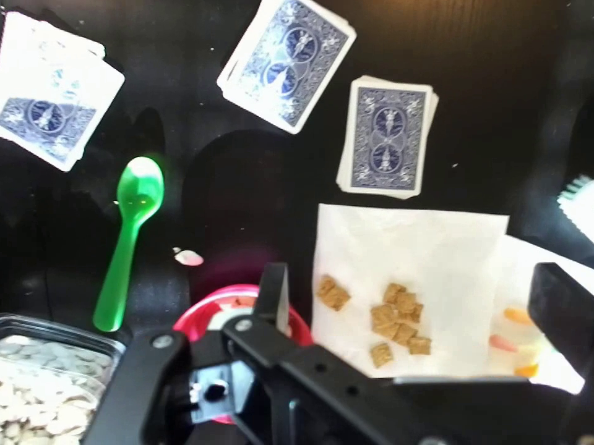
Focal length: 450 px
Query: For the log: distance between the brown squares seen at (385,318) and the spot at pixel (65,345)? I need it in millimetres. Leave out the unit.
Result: 281
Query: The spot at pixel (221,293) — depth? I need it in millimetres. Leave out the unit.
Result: 362
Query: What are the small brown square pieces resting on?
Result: A sheet of white paper
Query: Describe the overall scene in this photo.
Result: A dark tabletop holds three stacks of blue-backed playing cards, a green plastic spoon and white paper with small brown square pieces on it. A clear plastic tub of pale, flat, seed-like pieces sits in the lower left corner. Black gripper parts at the bottom and right partly cover a red or pink round container and some orange and pink pieces.
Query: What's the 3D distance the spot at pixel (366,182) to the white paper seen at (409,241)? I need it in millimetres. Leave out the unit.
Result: 65
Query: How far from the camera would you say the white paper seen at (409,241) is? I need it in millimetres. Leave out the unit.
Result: 386
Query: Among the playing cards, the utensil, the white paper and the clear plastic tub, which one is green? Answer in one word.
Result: Utensil
